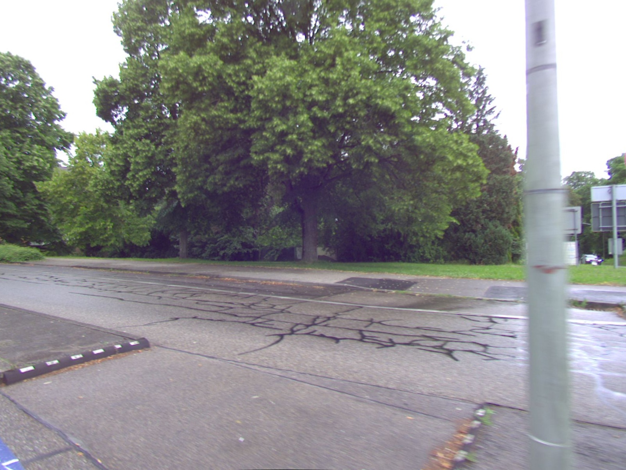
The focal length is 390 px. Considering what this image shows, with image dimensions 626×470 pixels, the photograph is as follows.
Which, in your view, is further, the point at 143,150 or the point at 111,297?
the point at 143,150

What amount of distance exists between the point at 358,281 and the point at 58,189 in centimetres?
2771

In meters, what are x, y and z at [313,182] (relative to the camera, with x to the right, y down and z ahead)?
(0.00, -2.38, 18.20)

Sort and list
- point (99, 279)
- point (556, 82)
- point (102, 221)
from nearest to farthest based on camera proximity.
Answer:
point (556, 82)
point (99, 279)
point (102, 221)

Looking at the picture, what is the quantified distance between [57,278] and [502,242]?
23327mm

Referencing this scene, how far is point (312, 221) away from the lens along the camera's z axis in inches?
744

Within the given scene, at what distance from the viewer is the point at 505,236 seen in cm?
2428

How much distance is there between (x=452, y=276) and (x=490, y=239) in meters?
11.8

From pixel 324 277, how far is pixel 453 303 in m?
6.12

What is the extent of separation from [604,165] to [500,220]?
63192 millimetres

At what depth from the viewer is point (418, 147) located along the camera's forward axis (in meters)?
14.4

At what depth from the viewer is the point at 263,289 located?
12238 mm

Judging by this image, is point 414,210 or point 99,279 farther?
point 414,210

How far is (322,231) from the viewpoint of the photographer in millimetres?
24110

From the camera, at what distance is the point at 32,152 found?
3466cm

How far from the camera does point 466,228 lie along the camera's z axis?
2478cm

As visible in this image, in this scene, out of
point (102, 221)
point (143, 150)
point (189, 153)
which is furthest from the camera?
point (102, 221)

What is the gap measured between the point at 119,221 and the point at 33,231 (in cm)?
926

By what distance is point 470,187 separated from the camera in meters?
13.2

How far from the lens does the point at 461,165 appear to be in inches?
498

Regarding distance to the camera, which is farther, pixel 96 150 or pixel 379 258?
pixel 96 150

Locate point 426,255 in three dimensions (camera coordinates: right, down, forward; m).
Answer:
(7.20, 1.30, 25.44)

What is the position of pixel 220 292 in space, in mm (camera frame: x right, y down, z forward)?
(-2642, 1602, 10981)
